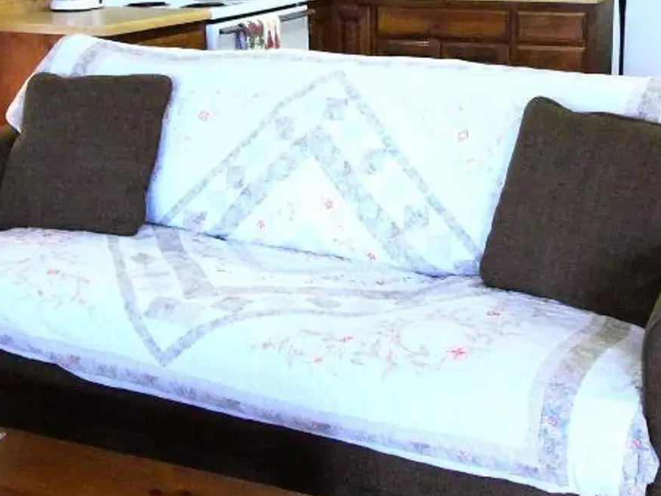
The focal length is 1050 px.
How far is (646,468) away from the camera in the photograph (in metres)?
1.59

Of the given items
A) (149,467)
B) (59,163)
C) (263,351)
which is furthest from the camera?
(59,163)

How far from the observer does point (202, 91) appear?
2.57m

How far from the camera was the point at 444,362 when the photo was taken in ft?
5.74

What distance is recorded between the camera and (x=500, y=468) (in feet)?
5.53

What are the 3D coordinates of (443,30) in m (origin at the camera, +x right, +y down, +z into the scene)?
(0.49, -0.95, 4.46)

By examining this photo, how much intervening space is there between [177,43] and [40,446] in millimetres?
2237

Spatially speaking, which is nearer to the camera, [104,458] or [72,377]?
[104,458]

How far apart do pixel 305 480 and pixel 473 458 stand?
0.35 m

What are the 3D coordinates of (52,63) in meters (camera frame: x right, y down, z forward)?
(-0.74, -0.50, 2.78)

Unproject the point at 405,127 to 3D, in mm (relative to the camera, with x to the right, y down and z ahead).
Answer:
(169, -272, 2318)

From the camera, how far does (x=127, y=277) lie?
2.14 m

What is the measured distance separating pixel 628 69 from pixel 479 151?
2057mm

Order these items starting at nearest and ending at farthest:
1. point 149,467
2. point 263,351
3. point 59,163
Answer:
point 149,467 → point 263,351 → point 59,163

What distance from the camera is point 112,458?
1605 millimetres

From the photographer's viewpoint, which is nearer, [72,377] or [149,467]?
[149,467]

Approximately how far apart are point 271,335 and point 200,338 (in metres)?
0.14

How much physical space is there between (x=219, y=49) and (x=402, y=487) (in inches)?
89.9

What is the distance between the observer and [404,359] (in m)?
1.78

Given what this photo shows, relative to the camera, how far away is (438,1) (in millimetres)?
4448

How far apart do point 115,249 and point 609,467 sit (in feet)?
3.85

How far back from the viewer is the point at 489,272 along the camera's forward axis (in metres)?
2.10

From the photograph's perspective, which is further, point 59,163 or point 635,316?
point 59,163
